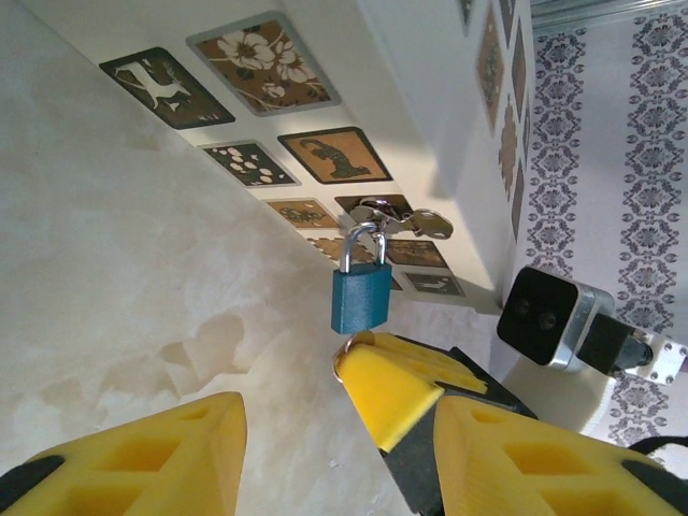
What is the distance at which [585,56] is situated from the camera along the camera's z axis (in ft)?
2.202

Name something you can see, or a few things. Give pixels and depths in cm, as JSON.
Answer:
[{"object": "padlock", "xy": [360, 298], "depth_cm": 15.9}]

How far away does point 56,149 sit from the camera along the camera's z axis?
0.358ft

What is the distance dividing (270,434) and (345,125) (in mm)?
146

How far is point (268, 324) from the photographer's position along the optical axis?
188 mm

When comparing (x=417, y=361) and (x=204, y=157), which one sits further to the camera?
(x=417, y=361)

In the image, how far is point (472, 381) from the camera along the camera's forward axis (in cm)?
18.4

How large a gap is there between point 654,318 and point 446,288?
0.575 meters

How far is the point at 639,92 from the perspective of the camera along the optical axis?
2.083 ft

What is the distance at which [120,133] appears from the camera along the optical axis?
0.124m

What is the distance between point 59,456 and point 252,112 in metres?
0.091

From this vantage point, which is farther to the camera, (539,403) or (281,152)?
(539,403)

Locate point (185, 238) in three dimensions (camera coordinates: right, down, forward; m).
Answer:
(-0.053, -0.008, 0.147)

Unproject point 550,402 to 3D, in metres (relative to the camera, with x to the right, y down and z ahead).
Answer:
(0.101, 0.066, 0.197)

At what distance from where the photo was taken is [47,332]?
110mm

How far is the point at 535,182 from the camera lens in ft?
2.307

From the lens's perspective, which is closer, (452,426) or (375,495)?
(452,426)

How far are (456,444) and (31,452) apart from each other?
106 millimetres
